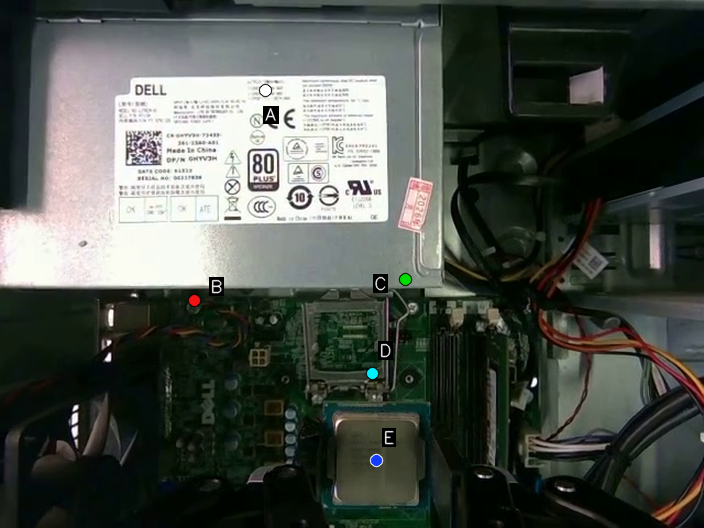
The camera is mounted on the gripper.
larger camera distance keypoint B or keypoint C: Keypoint B.
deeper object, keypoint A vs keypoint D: Keypoint D.
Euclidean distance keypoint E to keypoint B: 161 mm.
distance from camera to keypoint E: 150 mm.
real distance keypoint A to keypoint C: 67 mm.
